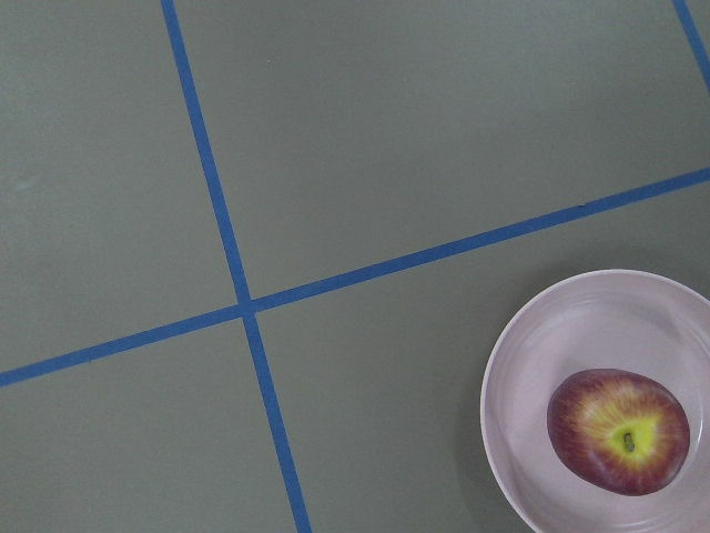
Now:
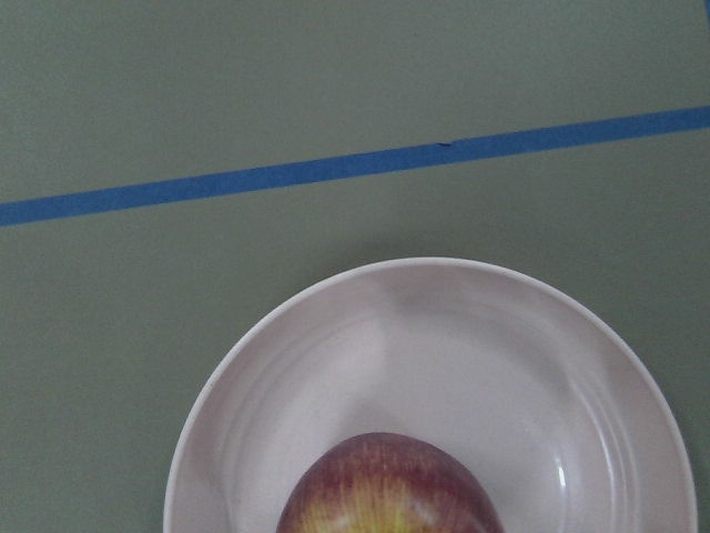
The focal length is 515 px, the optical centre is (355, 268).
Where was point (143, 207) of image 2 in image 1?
[418, 266]
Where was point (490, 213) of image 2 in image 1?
[616, 242]
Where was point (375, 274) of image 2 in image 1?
[568, 284]
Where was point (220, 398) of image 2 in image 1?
[495, 363]
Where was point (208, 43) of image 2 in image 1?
[438, 169]
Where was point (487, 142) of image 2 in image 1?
[606, 202]
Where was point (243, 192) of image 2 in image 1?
[473, 250]
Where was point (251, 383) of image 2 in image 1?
[506, 354]
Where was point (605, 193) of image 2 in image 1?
[678, 221]
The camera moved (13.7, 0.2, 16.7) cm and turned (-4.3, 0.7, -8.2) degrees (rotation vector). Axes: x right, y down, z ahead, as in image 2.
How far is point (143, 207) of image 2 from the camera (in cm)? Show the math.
In image 1: (418, 266)
Lens distortion: small
Without the rotation = (418, 266) rotated by (4.3, -0.7, 8.2) degrees = (414, 236)
Shift in x = 414 - 143 = 271 px
Pixels from centre = 414 - 355 = 59 px
Depth = (focal length * move right - pixels from centre * move ahead) / shift = (515 * 13.7 - 59 * 16.7) / 271 = (7055.5 - 985.3) / 271 = 6070.2 / 271 = 22.4 cm
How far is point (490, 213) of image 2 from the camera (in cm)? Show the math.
In image 1: (616, 242)
Lens distortion: small
Without the rotation = (616, 242) rotated by (4.3, -0.7, 8.2) degrees = (613, 241)
Shift in x = 613 - 490 = 123 px
Pixels from centre = 613 - 355 = 258 px
Depth = (focal length * move right - pixels from centre * move ahead) / shift = (515 * 13.7 - 258 * 16.7) / 123 = (7055.5 - 4308.6) / 123 = 2746.9 / 123 = 22.3 cm
